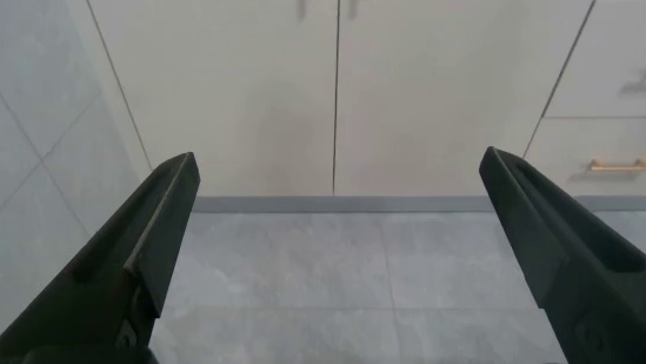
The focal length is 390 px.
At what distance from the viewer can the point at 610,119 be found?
0.724 metres

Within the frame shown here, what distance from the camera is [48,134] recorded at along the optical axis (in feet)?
1.765

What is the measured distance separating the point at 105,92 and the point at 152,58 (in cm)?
12.1

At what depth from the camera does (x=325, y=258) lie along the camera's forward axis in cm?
86.2

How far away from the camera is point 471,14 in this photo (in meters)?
0.589

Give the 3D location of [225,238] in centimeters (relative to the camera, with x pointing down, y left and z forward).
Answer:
(13.2, 23.0, 89.0)

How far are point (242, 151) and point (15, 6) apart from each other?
1.325 feet

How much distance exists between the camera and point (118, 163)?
0.717m

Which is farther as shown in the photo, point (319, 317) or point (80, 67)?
point (319, 317)

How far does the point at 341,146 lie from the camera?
29.81 inches

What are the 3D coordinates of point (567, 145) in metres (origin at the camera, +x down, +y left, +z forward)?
(-0.072, -0.483, 0.763)

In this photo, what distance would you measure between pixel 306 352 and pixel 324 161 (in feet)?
1.208

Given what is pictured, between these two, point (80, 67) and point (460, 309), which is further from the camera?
point (460, 309)

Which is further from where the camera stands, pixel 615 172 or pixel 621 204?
pixel 621 204

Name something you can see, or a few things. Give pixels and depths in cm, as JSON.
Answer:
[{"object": "double cabinet doors", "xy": [338, 70], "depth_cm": 64.7}]

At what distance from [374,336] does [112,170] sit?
58.8 centimetres

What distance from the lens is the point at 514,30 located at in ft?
1.987

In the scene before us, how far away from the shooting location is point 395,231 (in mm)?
915
